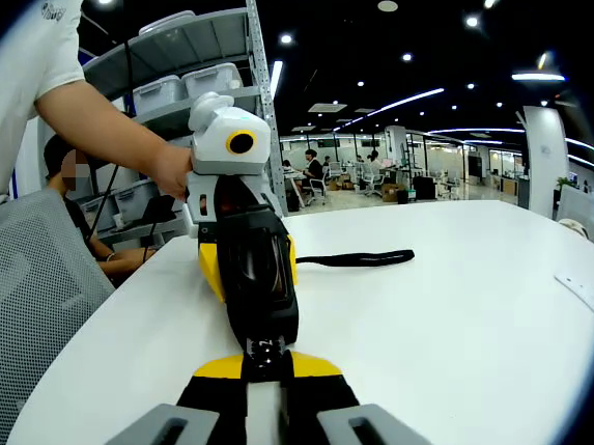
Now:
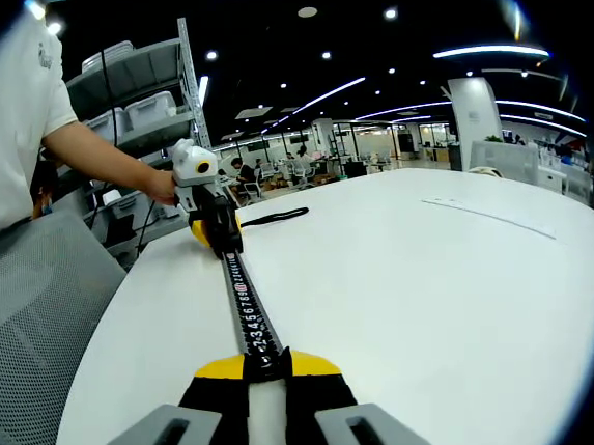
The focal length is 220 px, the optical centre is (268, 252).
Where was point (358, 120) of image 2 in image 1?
[431, 134]
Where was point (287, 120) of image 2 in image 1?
[361, 122]
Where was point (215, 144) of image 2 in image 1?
[284, 133]
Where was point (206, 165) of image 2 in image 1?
[248, 140]
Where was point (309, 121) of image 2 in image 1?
[383, 127]
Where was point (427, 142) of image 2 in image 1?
[495, 170]
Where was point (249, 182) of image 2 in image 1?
[315, 178]
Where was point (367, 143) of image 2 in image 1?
[437, 159]
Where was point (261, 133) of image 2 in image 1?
[333, 130]
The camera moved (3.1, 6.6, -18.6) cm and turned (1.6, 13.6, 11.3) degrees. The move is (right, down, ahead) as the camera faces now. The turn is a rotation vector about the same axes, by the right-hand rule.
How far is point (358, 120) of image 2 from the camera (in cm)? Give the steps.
Match in image 1: (431, 134)
Lens distortion: too large to triangulate
Estimated depth ~ 496.8 cm
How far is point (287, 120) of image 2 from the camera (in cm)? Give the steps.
Match in image 1: (361, 122)
Lens distortion: too large to triangulate
Estimated depth ~ 521.7 cm
